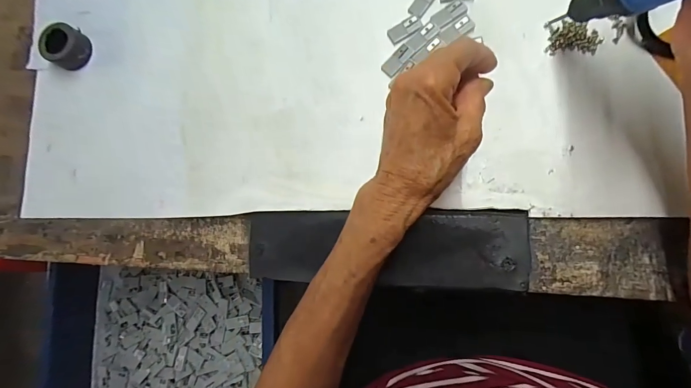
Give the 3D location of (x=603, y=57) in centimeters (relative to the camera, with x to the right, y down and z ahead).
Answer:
(20.1, -10.7, 26.5)

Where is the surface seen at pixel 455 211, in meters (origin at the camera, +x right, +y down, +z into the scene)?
(0.083, 0.013, 0.254)

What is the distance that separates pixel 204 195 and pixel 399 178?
182mm

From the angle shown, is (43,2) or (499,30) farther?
(43,2)

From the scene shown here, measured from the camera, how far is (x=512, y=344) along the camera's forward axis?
39.6 centimetres

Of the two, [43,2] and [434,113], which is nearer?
[434,113]

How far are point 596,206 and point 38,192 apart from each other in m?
0.49

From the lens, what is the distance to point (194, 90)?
1.010ft

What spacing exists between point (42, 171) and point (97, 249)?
3.85 inches

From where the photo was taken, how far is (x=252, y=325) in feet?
1.43

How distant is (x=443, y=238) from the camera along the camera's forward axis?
256mm

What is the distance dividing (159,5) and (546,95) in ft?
1.17

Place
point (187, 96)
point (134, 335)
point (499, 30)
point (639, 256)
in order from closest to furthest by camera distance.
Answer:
1. point (639, 256)
2. point (499, 30)
3. point (187, 96)
4. point (134, 335)

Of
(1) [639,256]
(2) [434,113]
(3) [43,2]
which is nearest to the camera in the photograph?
(2) [434,113]

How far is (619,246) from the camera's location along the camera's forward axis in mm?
250

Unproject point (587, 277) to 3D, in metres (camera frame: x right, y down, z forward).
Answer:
(0.179, 0.062, 0.251)

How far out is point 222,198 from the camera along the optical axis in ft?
0.94

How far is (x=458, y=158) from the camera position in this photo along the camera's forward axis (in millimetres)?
205

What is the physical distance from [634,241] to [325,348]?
0.24 metres

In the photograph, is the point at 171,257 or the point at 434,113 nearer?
the point at 434,113

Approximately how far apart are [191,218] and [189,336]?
228 millimetres

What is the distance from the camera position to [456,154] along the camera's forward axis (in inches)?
8.02

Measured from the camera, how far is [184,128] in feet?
1.01
